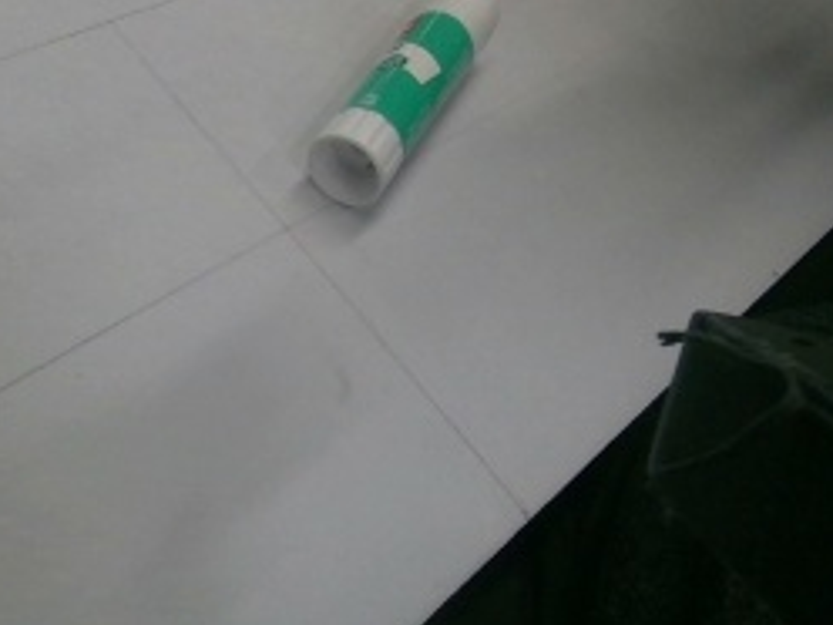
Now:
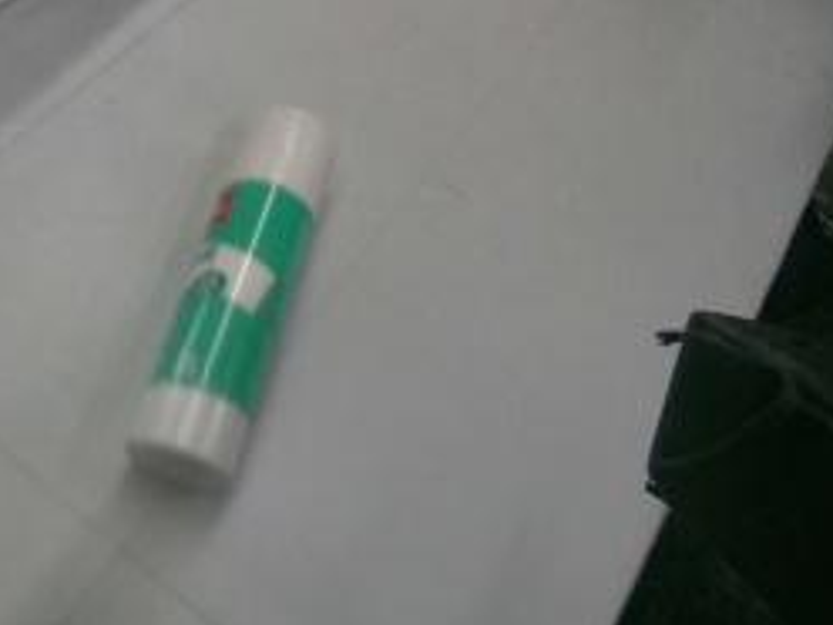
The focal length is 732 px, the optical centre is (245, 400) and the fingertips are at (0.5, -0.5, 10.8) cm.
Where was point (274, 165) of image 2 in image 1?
[453, 6]
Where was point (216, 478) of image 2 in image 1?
[370, 191]
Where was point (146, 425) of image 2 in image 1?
[334, 126]
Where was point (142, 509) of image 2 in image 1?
[305, 211]
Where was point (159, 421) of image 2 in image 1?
[345, 125]
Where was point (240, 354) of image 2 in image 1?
[407, 108]
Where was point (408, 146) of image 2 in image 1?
[548, 54]
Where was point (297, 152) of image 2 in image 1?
[471, 4]
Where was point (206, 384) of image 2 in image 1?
[383, 113]
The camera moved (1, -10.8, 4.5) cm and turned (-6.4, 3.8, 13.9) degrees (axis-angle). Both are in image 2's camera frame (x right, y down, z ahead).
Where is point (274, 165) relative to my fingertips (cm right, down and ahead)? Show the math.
In image 1: (453, 6)
Lens distortion: small
Without the rotation = (453, 6) rotated by (6.4, -3.8, -13.9) degrees = (299, -136)
Shift in y = -136 − 165 = -301 px
Pixels from centre = -136 − 400 = -536 px
Depth = (focal length × move down − pixels from centre × move ahead) / shift = (732 × (-10.8) − (-536) × 4.5) / (-301) = (-7905.6 − (-2412)) / (-301) = -5493.6 / (-301) = 18.3 cm
Right of the camera = (x − centre x) × depth / focal length = (274 − 245) × 18.3 / 732 = 0.7 cm
Down from the camera = (y − centre y) × depth / focal length = (165 − 400) × 18.3 / 732 = -5.9 cm
From the fingertips = (right, down, depth) − fingertips = (0.7, -5.9, 18.3) − (0.5, -0.5, 10.8) = (0.2, -5.4, 7.5) cm
Would closing now pinch that exact spot? no
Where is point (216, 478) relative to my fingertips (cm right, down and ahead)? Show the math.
In image 1: (370, 191)
Lens distortion: small
Without the rotation = (370, 191) rotated by (6.4, -3.8, -13.9) degrees = (259, 83)
Shift in y = 83 − 478 = -395 px
Pixels from centre = 83 − 400 = -317 px
Depth = (focal length × move down − pixels from centre × move ahead) / shift = (732 × (-10.8) − (-317) × 4.5) / (-395) = (-7905.6 − (-1426.5)) / (-395) = -6479.1 / (-395) = 16.4 cm
Right of the camera = (x − centre x) × depth / focal length = (216 − 245) × 16.4 / 732 = -0.6 cm
Down from the camera = (y − centre y) × depth / focal length = (478 − 400) × 16.4 / 732 = 1.7 cm
From the fingertips = (right, down, depth) − fingertips = (-0.6, 1.7, 16.4) − (0.5, -0.5, 10.8) = (-1.1, 2.2, 5.6) cm
Would closing now pinch that exact spot? no
